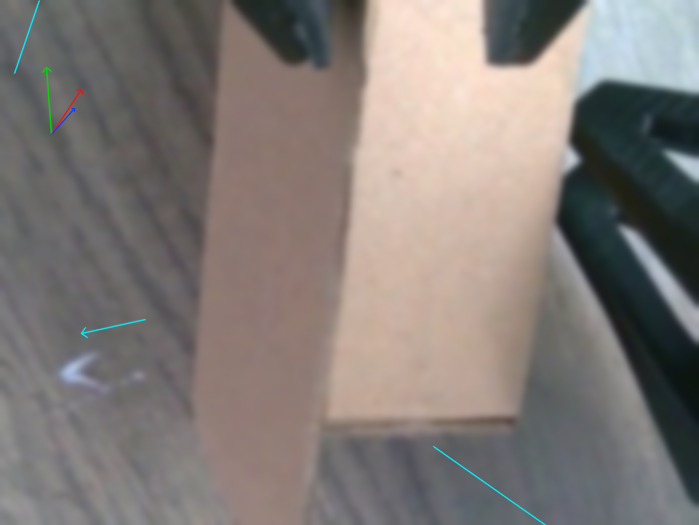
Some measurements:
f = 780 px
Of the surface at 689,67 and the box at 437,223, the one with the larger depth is the surface at 689,67.
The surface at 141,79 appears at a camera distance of 22.8cm.
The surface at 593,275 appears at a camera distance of 16.9cm.
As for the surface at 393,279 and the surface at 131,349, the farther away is the surface at 131,349.
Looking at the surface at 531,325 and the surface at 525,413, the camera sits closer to the surface at 531,325.
